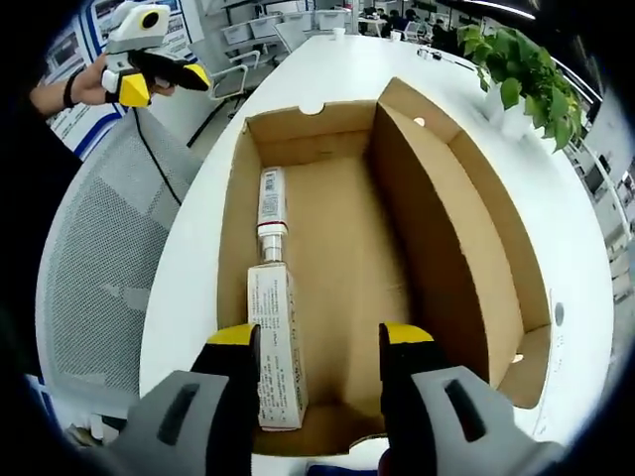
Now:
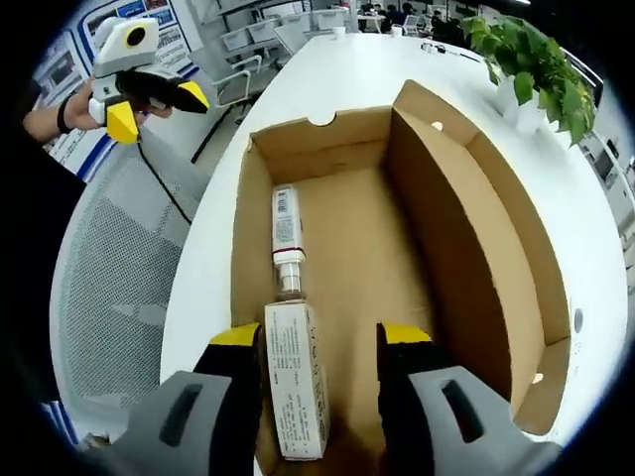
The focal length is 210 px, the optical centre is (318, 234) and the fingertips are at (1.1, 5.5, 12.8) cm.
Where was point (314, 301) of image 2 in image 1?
[294, 272]
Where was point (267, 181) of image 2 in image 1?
[257, 164]
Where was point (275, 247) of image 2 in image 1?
[260, 221]
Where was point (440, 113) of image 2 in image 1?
[422, 109]
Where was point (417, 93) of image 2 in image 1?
[401, 90]
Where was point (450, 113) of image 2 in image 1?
[432, 110]
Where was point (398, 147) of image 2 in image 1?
[381, 139]
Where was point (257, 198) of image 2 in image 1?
[247, 177]
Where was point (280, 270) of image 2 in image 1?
[263, 242]
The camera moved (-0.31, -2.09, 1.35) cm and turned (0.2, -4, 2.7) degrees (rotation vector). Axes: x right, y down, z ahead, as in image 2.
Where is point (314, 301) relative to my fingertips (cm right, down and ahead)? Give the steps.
Same point in image 1: (294, 272)
Lens distortion: small
Without the rotation = (294, 272) rotated by (-0.2, 4, -2.7) degrees = (311, 273)
Disparity in y = 273 - 301 = -28 px
Pixels from centre = 273 - 234 = 39 px
Depth = (focal length · move down - pixels from centre · move ahead) / disparity = (210 · (-2.09) - 39 · 1.35) / (-28) = (-438.9 - 52.65) / (-28) = -491.55 / (-28) = 17.6 cm
Right of the camera ≈ -0.4 cm
Down from the camera ≈ 5.9 cm
Offset = (right, down, depth) - fingertips = (-0.4, 5.9, 17.6) - (1.1, 5.5, 12.8) = (-1.5, 0.4, 4.8) cm
Would the fingertips close on that exact spot? no
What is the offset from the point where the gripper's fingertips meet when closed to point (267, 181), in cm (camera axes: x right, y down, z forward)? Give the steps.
Same point in image 1: (257, 164)
Lens distortion: too large to triangulate
Depth by eye ≈ 21.6 cm
Right of the camera ≈ -5.5 cm
Down from the camera ≈ -5.7 cm
Offset = (right, down, depth) - fingertips = (-5.5, -5.7, 21.6) - (1.1, 5.5, 12.8) = (-6.6, -11.2, 8.8) cm
Would the fingertips close on that exact spot? no
